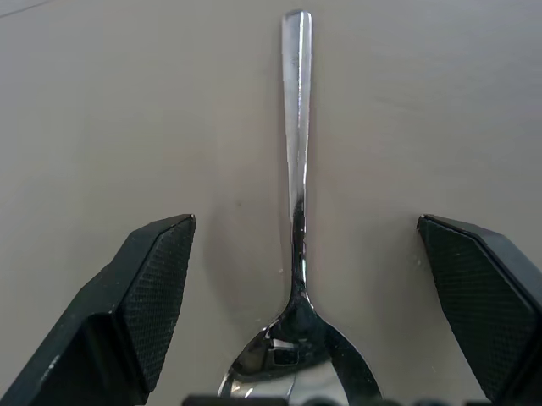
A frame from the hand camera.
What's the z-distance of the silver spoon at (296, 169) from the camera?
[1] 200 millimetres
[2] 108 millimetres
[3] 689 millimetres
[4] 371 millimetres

[2] 108 millimetres

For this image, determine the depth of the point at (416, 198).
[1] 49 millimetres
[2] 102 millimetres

[2] 102 millimetres

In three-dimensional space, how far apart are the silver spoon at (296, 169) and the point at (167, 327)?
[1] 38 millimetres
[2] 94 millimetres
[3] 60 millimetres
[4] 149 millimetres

[3] 60 millimetres

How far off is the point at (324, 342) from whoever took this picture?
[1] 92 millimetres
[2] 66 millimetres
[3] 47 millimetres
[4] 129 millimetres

[1] 92 millimetres

